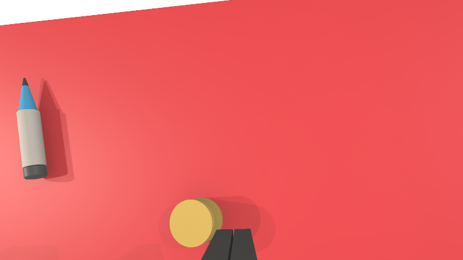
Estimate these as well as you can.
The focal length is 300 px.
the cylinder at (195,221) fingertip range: 3.7 inches
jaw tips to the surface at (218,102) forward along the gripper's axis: 5.1 inches
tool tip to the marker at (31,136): 9.7 inches
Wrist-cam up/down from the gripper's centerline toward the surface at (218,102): up
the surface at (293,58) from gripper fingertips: 6.1 inches
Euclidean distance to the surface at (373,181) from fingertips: 4.8 inches
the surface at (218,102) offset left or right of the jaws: left: 0.8 inches
